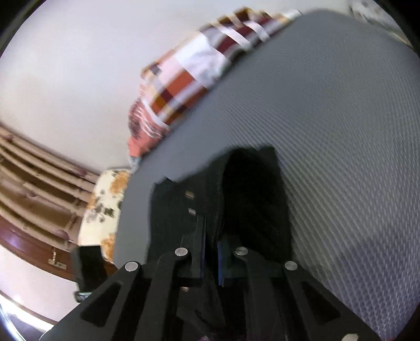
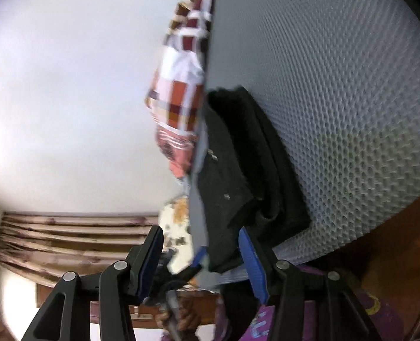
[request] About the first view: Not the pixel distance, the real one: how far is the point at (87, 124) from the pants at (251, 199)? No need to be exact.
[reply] 1017 mm
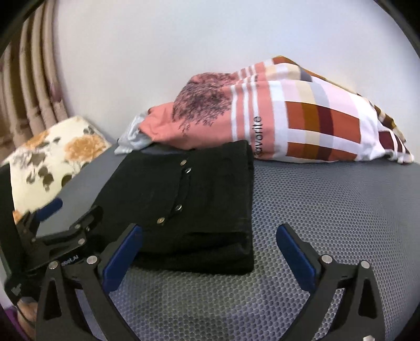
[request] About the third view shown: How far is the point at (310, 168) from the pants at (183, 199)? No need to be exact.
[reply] 236 mm
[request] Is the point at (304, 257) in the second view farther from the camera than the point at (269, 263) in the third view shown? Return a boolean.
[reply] False
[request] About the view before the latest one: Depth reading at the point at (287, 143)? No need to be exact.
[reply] 152 mm
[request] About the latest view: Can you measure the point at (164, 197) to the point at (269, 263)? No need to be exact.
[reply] 156 mm
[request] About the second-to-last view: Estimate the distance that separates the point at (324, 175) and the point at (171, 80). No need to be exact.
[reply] 525 mm
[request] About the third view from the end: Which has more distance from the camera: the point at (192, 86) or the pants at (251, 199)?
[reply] The point at (192, 86)
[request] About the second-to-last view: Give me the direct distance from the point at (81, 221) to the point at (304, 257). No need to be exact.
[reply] 1678 mm
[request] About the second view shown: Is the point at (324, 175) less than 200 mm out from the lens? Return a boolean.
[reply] True
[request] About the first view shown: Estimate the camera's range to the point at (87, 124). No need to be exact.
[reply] 712 mm
